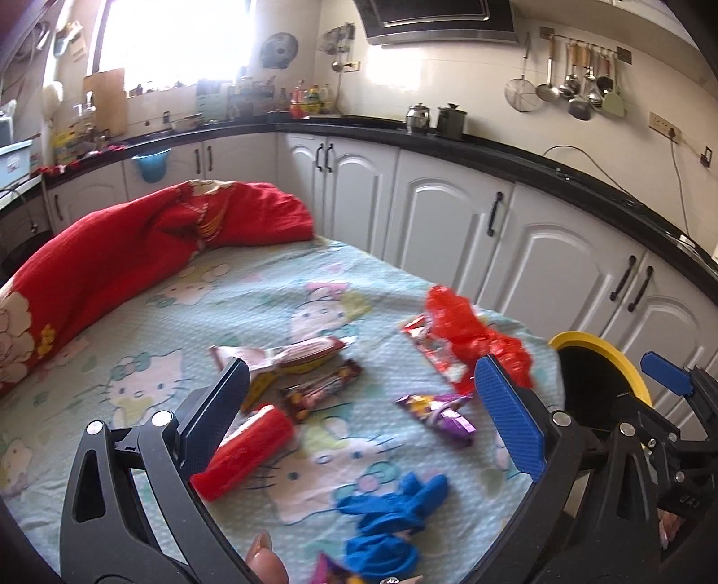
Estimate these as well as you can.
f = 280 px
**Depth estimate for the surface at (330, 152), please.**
Around 1048 millimeters.

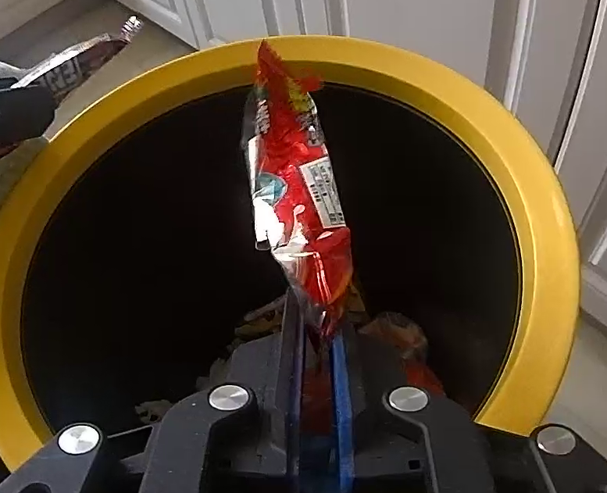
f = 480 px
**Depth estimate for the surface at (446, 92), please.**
Around 219 millimeters.

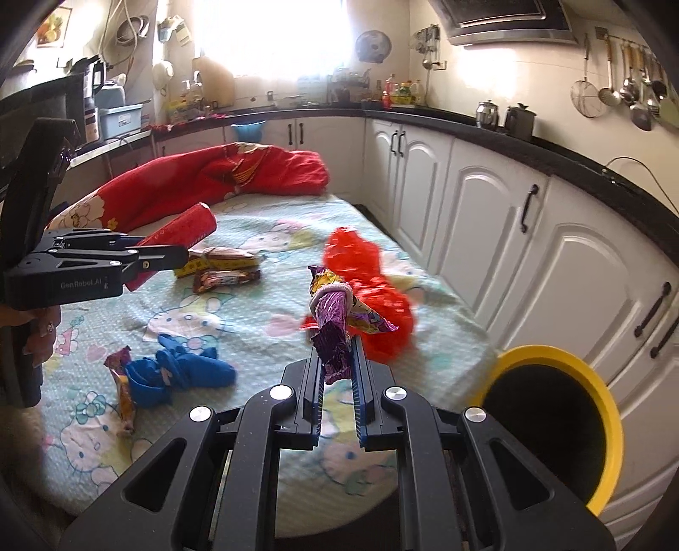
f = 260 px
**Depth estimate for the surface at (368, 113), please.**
Around 1255 millimeters.

